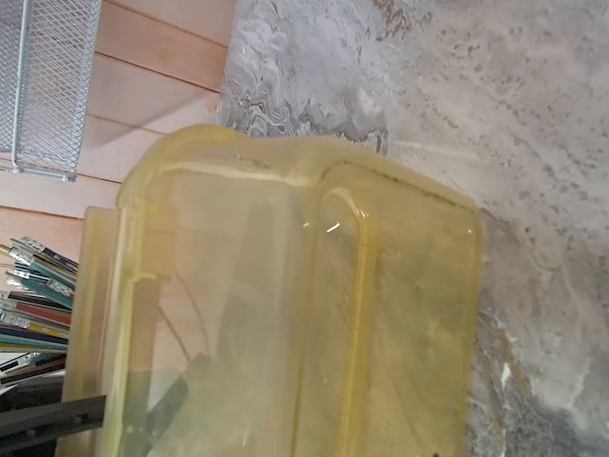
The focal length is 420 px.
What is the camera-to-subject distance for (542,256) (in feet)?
0.44

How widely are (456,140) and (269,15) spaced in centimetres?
26.6

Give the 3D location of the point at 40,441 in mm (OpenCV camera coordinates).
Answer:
(-100, 76, 158)

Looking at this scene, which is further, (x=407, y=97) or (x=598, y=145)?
(x=407, y=97)

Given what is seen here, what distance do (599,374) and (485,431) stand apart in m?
0.04

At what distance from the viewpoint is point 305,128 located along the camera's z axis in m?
0.29

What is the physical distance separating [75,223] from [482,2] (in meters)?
0.49

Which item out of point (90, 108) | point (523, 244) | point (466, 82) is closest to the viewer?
point (523, 244)

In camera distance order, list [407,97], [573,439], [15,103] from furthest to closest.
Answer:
[15,103]
[407,97]
[573,439]

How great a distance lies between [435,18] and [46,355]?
391 mm

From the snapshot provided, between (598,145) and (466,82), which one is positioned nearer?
(598,145)

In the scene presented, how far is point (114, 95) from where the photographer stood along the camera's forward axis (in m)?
0.50

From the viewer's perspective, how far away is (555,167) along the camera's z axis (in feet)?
0.44

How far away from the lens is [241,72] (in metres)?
0.42

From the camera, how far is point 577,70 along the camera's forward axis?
0.13m

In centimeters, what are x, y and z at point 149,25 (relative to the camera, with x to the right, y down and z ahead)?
(-18.0, -22.0, 50.1)

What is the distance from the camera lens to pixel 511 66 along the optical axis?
0.15m

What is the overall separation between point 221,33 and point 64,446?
474 mm

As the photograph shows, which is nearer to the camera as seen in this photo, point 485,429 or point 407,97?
point 485,429

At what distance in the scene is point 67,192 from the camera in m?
0.50

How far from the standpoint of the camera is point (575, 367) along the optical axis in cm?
12.0

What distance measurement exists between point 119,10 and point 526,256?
0.51 metres

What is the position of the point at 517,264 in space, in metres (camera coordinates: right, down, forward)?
(0.073, 0.012, 0.141)
